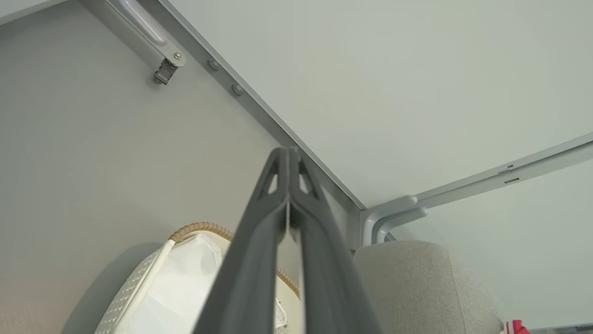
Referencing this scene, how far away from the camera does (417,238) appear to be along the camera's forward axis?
108.4 centimetres

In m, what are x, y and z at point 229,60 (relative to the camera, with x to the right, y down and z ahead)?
(-0.180, -0.286, 0.759)

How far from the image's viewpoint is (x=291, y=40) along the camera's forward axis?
0.698 meters

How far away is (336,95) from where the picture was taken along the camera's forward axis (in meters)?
0.771

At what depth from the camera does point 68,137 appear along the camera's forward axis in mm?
465

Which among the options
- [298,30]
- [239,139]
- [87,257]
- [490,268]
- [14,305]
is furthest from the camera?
[490,268]

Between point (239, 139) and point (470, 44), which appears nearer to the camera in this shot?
point (470, 44)

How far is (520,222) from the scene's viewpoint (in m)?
0.942

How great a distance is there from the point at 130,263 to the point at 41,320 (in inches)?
5.42

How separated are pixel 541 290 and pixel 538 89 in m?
0.913

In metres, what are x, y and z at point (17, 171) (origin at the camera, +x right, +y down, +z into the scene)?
(-0.416, 0.007, 0.391)

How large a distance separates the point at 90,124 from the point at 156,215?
0.686ft

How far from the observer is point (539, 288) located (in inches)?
44.72

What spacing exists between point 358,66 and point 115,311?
683 mm

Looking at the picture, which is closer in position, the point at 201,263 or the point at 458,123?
the point at 201,263

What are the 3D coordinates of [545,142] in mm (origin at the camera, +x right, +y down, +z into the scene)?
(637, -64, 750)

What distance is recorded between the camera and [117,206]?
48.2 centimetres

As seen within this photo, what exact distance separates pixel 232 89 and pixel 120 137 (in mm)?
412

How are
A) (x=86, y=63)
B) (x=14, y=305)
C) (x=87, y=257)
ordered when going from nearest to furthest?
(x=14, y=305)
(x=87, y=257)
(x=86, y=63)

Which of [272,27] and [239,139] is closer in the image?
[272,27]

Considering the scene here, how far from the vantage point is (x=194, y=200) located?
0.609m

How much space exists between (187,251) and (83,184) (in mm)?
212

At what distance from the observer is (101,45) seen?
58.9 cm
